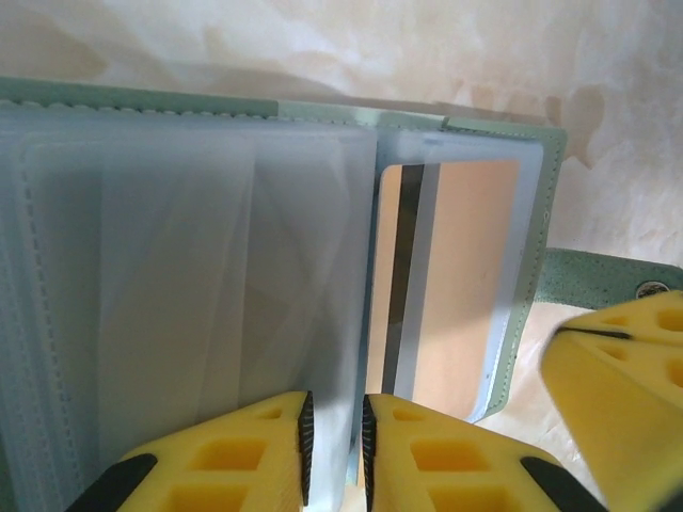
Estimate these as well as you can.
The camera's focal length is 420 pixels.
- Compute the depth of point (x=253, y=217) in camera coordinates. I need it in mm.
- 75mm
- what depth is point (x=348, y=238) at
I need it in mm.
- 88mm
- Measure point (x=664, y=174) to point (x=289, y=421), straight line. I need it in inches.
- 9in
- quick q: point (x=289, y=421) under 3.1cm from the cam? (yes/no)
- no
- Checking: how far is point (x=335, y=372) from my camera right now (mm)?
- 96mm
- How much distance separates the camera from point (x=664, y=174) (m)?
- 0.20m
